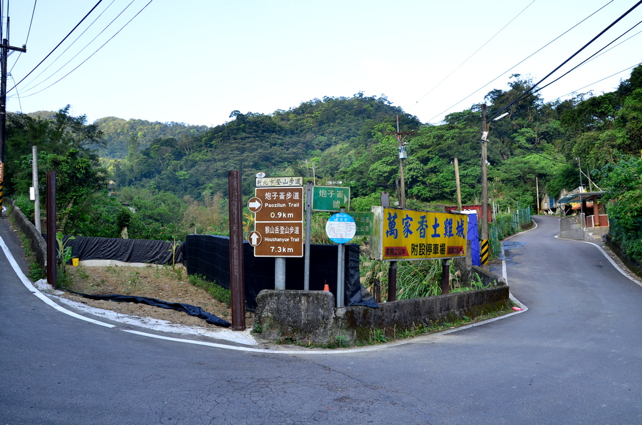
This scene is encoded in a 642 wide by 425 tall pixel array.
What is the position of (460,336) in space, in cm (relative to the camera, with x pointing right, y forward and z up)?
(271, 892, -240)

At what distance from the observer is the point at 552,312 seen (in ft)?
40.4

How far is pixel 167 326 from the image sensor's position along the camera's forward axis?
8.00m

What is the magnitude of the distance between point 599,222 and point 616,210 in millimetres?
17958

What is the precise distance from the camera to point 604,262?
2244 cm

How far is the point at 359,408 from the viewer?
4.43 metres

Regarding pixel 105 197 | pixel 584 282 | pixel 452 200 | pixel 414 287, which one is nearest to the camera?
pixel 414 287

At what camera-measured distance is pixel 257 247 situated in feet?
26.3

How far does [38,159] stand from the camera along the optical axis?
29.3m

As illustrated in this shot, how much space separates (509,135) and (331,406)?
7476 centimetres

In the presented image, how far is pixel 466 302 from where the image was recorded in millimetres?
10992

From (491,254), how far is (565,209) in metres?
39.2

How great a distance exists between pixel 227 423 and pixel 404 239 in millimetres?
6892

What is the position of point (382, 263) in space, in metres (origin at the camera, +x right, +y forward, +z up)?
(1.83, 13.62, -1.51)

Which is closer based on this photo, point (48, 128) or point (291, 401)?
point (291, 401)

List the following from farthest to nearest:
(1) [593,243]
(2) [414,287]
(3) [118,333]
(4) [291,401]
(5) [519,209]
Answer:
(5) [519,209]
(1) [593,243]
(2) [414,287]
(3) [118,333]
(4) [291,401]

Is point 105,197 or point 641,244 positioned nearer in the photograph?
point 641,244

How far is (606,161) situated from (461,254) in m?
27.7

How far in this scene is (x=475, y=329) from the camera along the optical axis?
9789mm

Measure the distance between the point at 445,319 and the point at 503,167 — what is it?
58.2 metres

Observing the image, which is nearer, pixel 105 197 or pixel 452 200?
pixel 105 197

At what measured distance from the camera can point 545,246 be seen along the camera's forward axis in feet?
95.7

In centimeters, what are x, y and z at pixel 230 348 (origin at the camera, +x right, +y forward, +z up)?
(-131, 668, -197)
